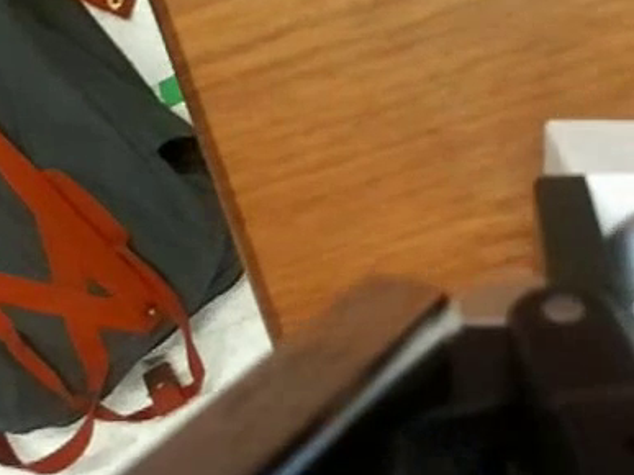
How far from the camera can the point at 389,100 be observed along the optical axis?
23.7cm

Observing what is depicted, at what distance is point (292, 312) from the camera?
251 millimetres

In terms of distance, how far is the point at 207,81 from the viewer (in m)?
0.25

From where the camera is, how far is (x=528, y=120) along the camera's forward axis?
23.0 centimetres

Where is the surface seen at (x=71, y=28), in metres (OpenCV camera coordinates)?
(-0.217, -0.189, 1.106)

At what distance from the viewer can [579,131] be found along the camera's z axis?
7.91 inches

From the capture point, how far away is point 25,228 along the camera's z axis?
1089 mm

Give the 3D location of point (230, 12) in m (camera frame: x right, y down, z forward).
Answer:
(-0.017, -0.045, 0.242)

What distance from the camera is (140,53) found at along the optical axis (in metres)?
1.16

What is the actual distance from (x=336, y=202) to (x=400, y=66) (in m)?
0.03

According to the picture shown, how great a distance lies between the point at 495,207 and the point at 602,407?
136 mm

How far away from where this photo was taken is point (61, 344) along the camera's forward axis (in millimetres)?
1109

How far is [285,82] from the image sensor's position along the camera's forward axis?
242 millimetres

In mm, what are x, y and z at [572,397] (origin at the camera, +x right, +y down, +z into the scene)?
(22, 14, 104)

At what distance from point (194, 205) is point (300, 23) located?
2.706ft
